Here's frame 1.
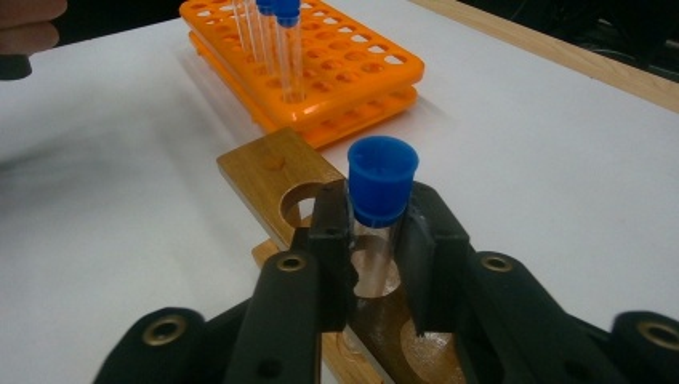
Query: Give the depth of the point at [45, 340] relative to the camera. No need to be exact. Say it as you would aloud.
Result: eighteen centimetres
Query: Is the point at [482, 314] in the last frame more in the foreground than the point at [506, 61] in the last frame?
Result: yes
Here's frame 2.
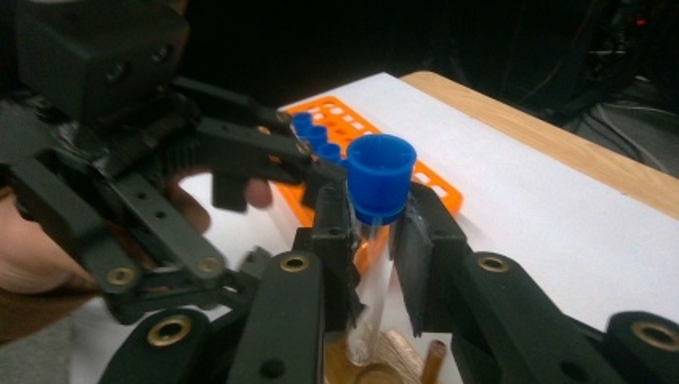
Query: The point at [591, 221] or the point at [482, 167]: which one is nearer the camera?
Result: the point at [591, 221]
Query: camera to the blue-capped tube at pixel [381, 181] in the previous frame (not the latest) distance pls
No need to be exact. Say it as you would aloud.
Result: seven centimetres
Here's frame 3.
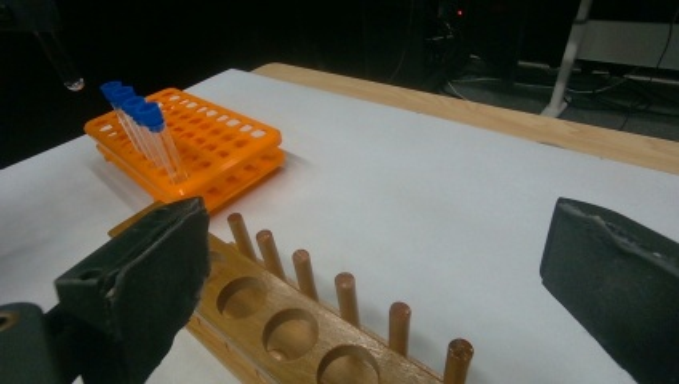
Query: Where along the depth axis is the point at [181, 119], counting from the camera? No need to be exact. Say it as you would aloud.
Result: forty-one centimetres
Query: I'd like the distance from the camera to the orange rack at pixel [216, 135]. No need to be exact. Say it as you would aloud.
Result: thirty-eight centimetres
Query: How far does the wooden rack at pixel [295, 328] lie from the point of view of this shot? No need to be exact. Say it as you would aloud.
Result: fifteen centimetres
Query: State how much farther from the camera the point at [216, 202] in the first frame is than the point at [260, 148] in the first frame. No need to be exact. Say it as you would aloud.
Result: nine centimetres
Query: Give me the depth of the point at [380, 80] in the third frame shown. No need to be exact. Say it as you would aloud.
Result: one hundred sixty-seven centimetres
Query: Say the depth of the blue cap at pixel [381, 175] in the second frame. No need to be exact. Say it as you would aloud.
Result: seven centimetres
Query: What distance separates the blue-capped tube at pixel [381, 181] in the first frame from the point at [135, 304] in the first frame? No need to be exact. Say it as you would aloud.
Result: eighteen centimetres
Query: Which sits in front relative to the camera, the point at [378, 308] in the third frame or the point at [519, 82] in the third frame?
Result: the point at [378, 308] in the third frame
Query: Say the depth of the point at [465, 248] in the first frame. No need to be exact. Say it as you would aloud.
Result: seven centimetres
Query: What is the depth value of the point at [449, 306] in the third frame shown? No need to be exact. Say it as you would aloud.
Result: twenty-four centimetres
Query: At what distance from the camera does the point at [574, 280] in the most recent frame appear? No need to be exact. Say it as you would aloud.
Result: eight centimetres
